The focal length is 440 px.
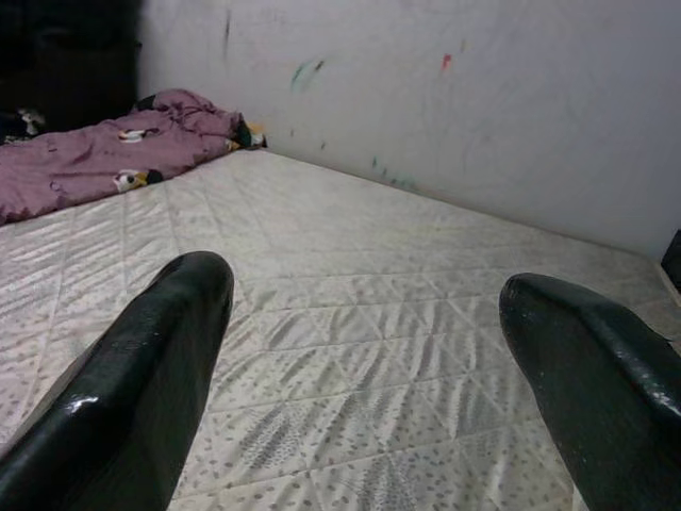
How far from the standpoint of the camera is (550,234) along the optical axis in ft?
3.940

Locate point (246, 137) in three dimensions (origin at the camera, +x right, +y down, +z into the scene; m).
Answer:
(-0.329, -0.388, 1.439)

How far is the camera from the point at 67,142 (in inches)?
46.92

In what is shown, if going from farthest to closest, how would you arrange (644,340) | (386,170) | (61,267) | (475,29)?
1. (386,170)
2. (475,29)
3. (61,267)
4. (644,340)

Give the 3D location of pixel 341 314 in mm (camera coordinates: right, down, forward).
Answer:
(-6, 104, 738)

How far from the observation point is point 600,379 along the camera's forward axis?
2.66 inches

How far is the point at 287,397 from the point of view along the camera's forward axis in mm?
563

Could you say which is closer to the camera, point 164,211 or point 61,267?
point 61,267

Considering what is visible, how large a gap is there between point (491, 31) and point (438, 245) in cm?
58.3

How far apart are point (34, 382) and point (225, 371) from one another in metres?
0.225

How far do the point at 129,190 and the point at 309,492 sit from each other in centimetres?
86.8

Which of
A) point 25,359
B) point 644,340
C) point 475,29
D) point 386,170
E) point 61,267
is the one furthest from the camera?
point 386,170

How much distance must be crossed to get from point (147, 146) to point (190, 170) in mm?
157

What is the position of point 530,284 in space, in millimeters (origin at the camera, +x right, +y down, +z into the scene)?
(40, 7, 92)

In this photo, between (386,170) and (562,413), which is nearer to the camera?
(562,413)

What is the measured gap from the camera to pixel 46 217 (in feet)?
2.880

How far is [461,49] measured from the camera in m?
1.159

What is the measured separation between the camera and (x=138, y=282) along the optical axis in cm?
73.1

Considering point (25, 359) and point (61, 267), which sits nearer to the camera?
point (25, 359)

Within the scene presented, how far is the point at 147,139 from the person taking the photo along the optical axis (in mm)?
1291

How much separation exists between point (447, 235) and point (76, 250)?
815 millimetres

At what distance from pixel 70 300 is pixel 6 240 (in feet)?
0.827

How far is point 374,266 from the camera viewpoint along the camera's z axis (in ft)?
2.948
